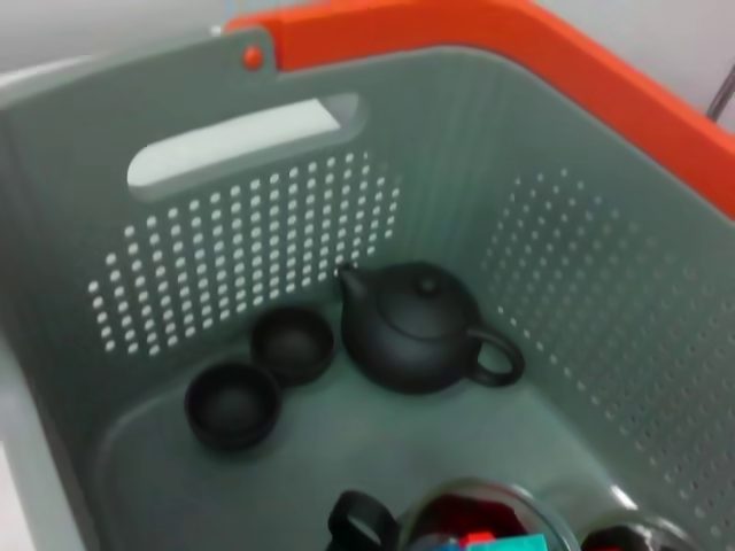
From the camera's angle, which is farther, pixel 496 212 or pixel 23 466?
pixel 496 212

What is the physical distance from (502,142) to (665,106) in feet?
0.29

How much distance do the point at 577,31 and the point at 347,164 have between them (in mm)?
124

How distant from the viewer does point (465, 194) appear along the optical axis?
1.264ft

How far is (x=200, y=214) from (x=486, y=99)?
5.87 inches

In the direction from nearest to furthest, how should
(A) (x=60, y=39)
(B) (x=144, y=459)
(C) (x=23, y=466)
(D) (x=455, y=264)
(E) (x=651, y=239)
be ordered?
(C) (x=23, y=466)
(E) (x=651, y=239)
(B) (x=144, y=459)
(D) (x=455, y=264)
(A) (x=60, y=39)

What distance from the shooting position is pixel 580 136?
1.040 ft

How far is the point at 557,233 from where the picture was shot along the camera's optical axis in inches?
13.83

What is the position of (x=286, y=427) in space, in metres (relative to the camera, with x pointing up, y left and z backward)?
(-0.082, 0.048, -0.380)

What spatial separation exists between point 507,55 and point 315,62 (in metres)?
0.09

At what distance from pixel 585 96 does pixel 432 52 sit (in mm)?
73

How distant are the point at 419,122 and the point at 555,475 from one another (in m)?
0.20

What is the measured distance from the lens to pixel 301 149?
0.34 m

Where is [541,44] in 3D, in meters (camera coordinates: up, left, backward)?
(0.105, -0.075, -0.315)

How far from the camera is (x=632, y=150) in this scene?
29.9cm

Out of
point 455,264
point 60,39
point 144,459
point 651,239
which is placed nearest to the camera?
point 651,239

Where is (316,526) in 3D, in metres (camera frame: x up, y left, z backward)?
(-0.123, 0.029, -0.347)

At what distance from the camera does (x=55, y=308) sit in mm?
297

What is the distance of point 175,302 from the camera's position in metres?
0.35

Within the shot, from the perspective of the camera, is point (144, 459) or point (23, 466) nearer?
point (23, 466)

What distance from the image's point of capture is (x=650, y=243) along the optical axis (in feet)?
1.02

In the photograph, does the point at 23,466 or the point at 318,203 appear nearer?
the point at 23,466

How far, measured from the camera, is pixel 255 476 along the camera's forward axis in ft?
1.18
